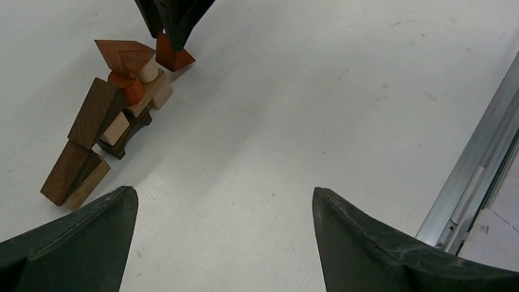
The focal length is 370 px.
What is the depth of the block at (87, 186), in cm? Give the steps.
Real size ≈ 5.8 cm
Edge pixels: (68, 208), (107, 164)
Apparent size = √((107 − 68)² + (208 − 164)²) = 59 px
Distance = focal length × real size / apparent size = 370 × 5.8 / 59 = 36.4 cm
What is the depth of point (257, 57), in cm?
46.5
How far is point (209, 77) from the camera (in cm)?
45.4
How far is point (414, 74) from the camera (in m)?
0.442
